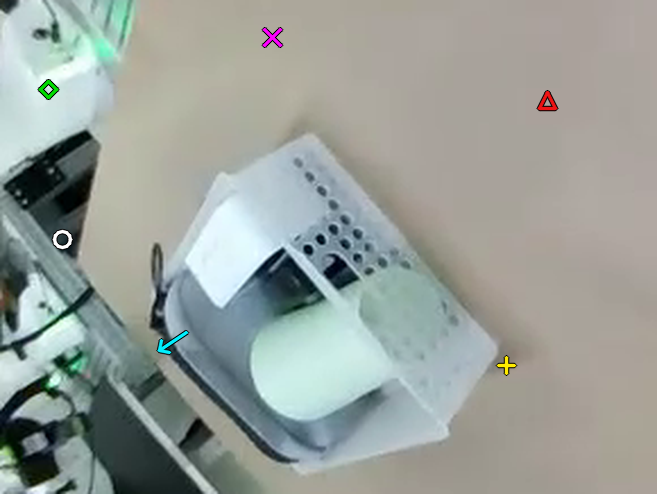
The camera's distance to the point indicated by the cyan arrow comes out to 1.10 m.
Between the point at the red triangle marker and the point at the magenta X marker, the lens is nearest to the point at the red triangle marker.
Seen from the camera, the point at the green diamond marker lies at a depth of 0.98 m.
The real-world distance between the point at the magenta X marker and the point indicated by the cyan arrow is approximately 0.68 m.
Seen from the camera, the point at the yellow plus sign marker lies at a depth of 0.54 m.
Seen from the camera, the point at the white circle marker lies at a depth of 2.19 m.
